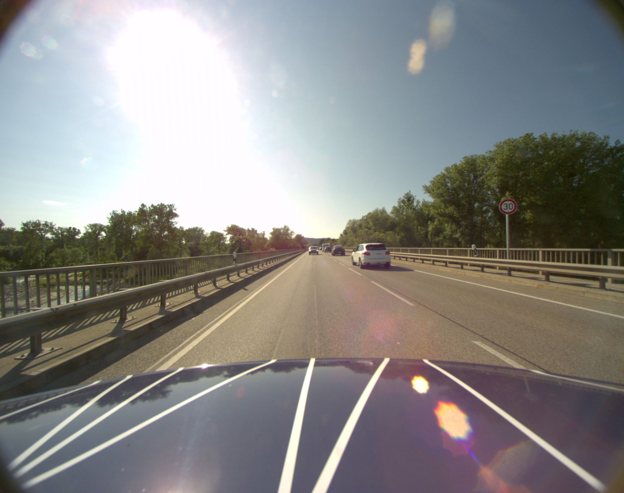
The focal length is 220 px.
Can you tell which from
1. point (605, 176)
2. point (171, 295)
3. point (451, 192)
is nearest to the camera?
point (171, 295)

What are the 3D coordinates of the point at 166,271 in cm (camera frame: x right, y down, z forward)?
(-486, 75, 728)

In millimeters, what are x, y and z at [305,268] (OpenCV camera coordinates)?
(-645, 1508, 17272)

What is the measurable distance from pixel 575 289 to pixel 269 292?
9506 mm

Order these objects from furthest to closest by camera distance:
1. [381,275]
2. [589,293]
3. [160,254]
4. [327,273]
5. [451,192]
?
[160,254] > [451,192] > [327,273] > [381,275] > [589,293]

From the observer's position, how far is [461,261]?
1051cm

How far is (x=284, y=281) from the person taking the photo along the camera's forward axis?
35.5ft

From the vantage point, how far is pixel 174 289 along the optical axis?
532 cm

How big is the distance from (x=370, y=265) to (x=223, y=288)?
27.6 feet

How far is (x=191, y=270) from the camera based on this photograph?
28.5 feet

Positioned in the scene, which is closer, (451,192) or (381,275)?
(381,275)

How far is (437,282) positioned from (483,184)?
6994 centimetres

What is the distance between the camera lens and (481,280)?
8.97m

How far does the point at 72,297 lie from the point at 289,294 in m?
5.26

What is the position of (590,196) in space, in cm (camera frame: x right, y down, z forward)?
(5903, -1122, 4664)

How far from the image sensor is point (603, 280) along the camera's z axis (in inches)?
212

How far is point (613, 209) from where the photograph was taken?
46449 millimetres

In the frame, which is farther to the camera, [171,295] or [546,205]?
[546,205]

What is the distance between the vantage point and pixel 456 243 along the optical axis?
7356 centimetres

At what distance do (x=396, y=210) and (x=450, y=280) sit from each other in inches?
2333

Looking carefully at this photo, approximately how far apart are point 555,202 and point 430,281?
6134cm

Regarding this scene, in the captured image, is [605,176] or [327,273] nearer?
[327,273]

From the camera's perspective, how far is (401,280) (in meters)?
10.1
